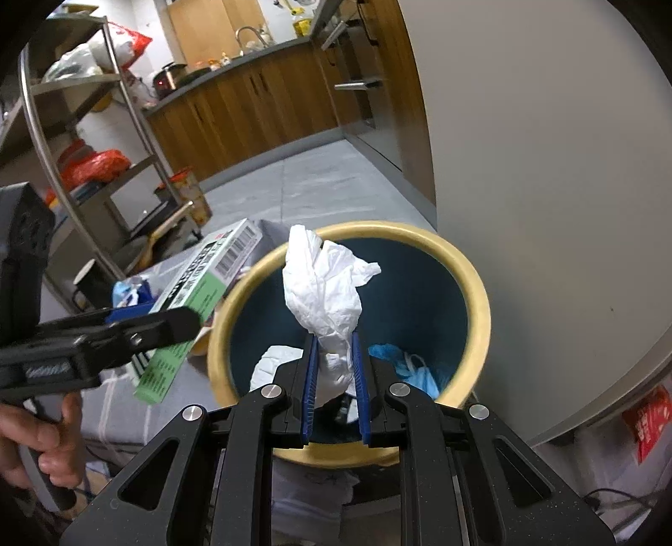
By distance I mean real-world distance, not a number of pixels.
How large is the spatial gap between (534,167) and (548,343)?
0.454 feet

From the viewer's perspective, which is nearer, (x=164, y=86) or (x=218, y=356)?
(x=218, y=356)

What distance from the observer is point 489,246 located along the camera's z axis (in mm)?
223

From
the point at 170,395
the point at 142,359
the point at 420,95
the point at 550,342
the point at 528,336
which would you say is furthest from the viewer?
the point at 420,95

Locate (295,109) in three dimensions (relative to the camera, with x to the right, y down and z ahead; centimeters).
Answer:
(-26.2, -106.0, 142.8)

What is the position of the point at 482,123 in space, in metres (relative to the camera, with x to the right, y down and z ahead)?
(0.116, -0.120, 0.158)

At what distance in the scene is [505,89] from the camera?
0.112 meters

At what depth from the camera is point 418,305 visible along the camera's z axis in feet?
1.040

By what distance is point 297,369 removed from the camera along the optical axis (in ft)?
0.300

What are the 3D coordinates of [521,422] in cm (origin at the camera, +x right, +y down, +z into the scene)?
(21.5, 17.1, 20.5)

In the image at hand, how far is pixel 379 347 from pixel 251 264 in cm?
25.3

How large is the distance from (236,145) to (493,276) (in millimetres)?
1746

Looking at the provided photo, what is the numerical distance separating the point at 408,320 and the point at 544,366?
208 mm

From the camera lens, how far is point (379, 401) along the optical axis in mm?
73

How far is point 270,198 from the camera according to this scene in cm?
117.0

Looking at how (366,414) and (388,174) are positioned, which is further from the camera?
(388,174)

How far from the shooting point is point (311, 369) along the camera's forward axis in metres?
0.092

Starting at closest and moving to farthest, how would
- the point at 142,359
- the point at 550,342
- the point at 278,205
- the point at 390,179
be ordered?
the point at 142,359
the point at 550,342
the point at 390,179
the point at 278,205

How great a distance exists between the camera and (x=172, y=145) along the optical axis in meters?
1.384

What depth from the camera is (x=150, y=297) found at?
32.6 centimetres

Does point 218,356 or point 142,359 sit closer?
point 142,359

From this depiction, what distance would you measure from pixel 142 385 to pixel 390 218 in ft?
2.484

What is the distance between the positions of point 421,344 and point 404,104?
0.519 meters
